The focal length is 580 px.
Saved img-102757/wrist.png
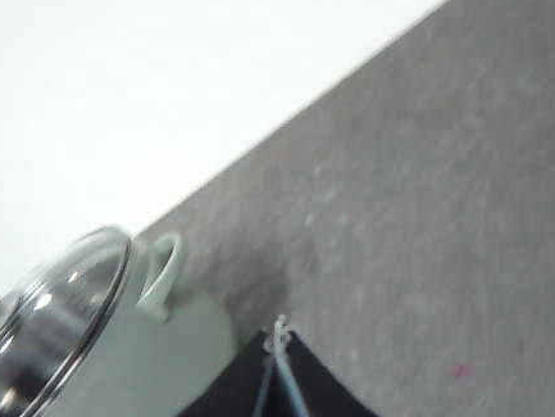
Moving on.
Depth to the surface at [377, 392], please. 14.2 inches.
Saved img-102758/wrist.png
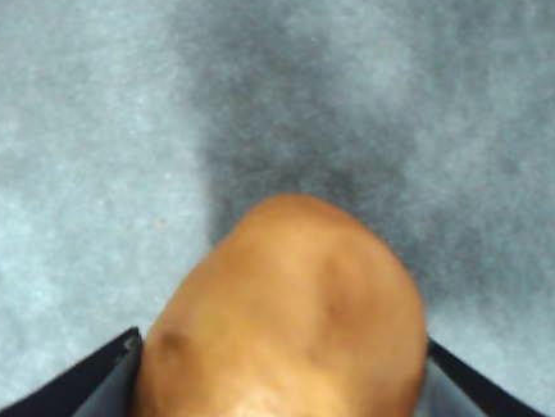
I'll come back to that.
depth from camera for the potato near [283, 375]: 3.5 inches.
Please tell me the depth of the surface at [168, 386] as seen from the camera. 3.8 inches.
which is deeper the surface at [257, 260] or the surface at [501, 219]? The surface at [501, 219].
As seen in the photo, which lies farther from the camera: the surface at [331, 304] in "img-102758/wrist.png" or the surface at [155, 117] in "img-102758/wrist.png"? The surface at [155, 117] in "img-102758/wrist.png".
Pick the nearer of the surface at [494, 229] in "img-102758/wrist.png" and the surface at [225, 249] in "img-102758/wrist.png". The surface at [225, 249] in "img-102758/wrist.png".
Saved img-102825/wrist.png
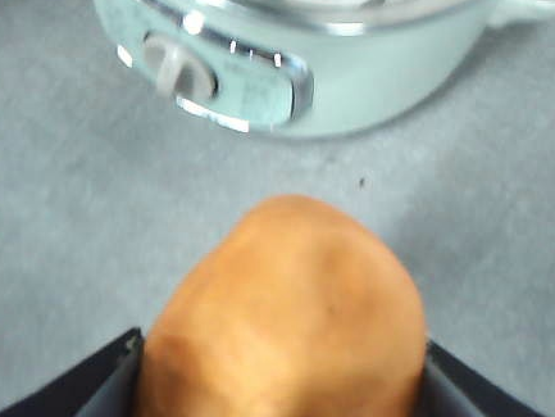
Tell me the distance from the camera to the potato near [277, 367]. 3.5 inches.
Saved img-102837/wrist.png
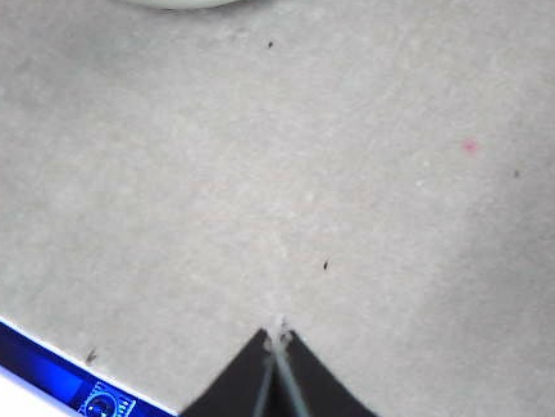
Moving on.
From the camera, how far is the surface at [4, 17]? 16.8 inches.
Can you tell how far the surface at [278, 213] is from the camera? 15.6 inches.
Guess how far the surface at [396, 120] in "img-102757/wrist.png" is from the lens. 23.3 inches.
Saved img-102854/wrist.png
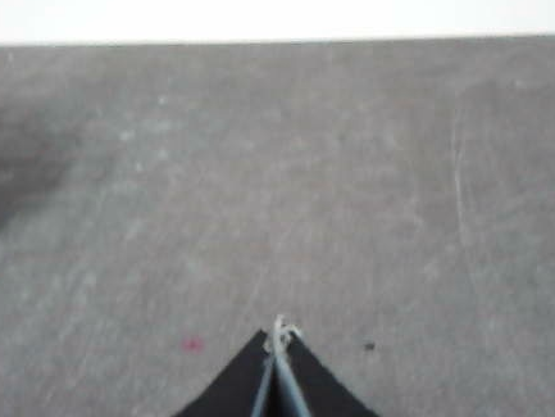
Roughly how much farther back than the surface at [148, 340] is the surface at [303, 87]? 12.1 inches.
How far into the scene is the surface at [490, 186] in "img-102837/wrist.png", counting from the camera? 15.9 inches.
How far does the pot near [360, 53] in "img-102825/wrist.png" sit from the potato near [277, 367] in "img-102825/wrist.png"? 7.8 inches.
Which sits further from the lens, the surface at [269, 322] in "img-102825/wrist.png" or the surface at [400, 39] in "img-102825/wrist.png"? The surface at [400, 39] in "img-102825/wrist.png".
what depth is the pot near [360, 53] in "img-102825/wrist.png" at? 10.2 inches.
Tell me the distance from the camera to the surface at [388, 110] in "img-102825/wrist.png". 13.4 inches.
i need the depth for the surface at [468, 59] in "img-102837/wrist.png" 16.8 inches.
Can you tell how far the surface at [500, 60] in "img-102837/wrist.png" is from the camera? 16.8 inches.
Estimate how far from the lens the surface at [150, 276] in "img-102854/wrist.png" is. 13.5 inches.
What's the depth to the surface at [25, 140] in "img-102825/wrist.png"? 13.9 inches.
